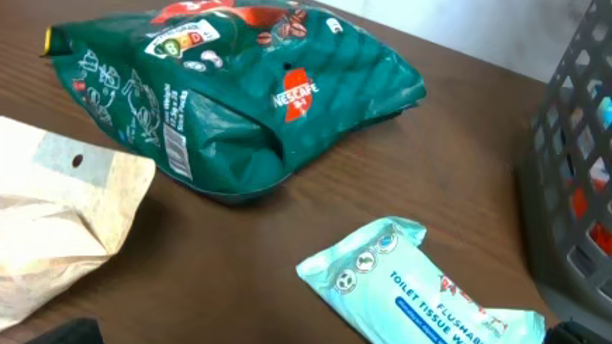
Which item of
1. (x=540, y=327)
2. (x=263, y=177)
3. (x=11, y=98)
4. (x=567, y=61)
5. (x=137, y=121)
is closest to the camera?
(x=540, y=327)

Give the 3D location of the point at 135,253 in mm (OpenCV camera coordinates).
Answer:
(-97, 47, 262)

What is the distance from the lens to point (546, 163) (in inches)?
13.39

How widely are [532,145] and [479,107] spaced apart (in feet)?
0.40

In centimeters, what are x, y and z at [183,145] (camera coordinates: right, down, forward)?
(-7.0, -1.5, 26.6)

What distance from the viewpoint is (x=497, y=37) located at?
0.57 meters

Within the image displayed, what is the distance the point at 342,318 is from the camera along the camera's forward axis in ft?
0.86

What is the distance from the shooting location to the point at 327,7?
23.43 inches

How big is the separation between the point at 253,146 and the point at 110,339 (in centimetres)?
12.7

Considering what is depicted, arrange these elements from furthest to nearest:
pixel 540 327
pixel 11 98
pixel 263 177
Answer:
pixel 11 98, pixel 263 177, pixel 540 327

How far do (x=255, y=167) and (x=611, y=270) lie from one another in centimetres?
21.2

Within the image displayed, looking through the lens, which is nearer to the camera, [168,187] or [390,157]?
[168,187]

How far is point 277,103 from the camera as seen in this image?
320mm

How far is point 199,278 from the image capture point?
0.853 ft

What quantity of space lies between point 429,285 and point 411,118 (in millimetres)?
244

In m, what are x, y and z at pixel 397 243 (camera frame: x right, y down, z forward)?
(0.050, 0.039, 0.245)

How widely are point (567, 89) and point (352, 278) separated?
0.23m

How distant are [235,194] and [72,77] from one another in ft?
0.51

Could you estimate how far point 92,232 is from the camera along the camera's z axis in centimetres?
21.7

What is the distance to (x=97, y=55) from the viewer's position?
0.967ft

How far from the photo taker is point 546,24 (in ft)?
1.80

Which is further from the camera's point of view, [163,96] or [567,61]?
[567,61]

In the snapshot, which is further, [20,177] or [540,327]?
[20,177]
